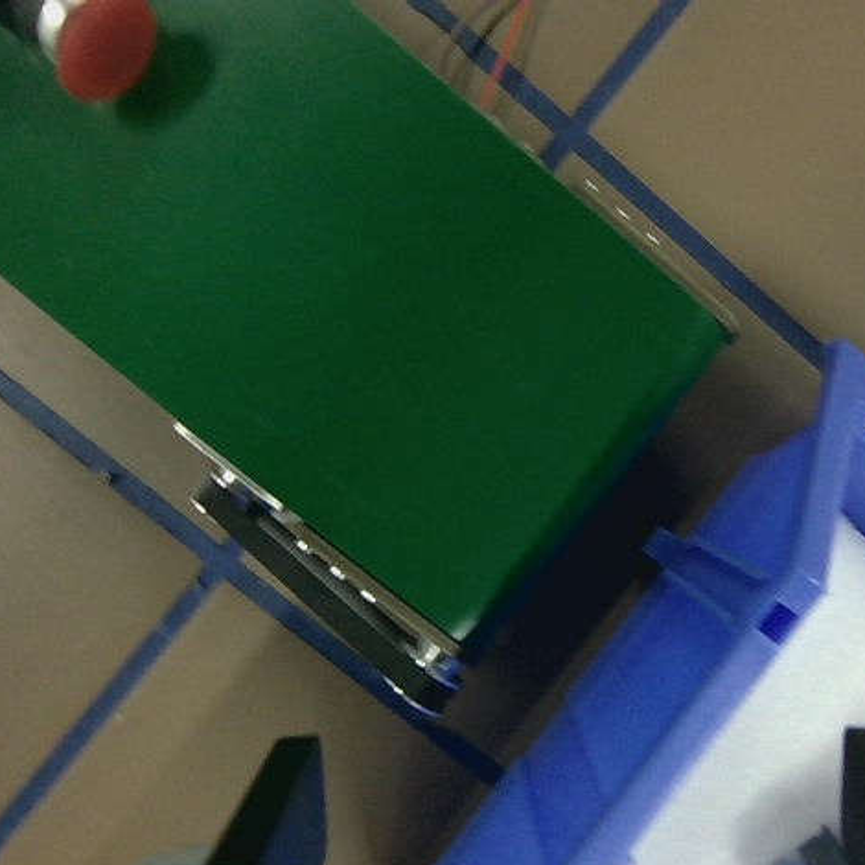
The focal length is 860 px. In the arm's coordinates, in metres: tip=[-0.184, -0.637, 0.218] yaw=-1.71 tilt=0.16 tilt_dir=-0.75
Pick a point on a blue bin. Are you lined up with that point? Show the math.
Blue bin: at (565, 818)
Going straight down, the gripper lands at: (510, 608)
Gap right in the picture: about 0.014 m
Gap up in the picture: about -0.064 m
Picture right, in the arm's axes = (cos(yaw), sin(yaw)) = (cos(-1.71), sin(-1.71)) = (-0.139, -0.990)
Picture up, in the arm's axes = (-sin(yaw), cos(yaw)) = (0.990, -0.139)
Move = gap right * picture right + gap up * picture up = 0.014 * (-0.139, -0.990) + (-0.064) * (0.990, -0.139) = (-0.065, -0.005) m
Goal = tip + move = (-0.184, -0.637) + (-0.065, -0.005) = (-0.249, -0.642) m
Distance to move = sqrt((-0.065)^2 + (-0.005)^2) = 0.065 m
Lined up (within 0.02 m)? 0.065 >= 0.02, so no
